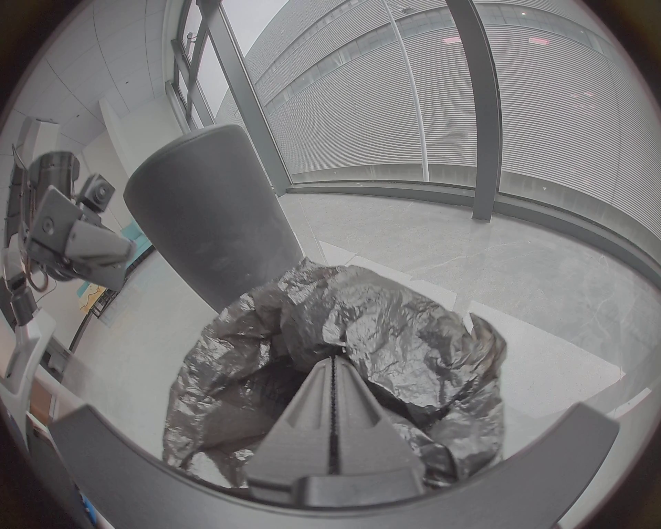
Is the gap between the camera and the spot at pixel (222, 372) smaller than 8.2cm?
nope
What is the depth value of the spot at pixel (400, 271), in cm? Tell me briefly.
41.1cm or so.
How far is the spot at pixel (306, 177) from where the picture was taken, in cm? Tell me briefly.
Estimated at 118.7cm.
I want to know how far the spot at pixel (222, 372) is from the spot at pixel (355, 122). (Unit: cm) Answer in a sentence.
The distance is about 93.7cm.
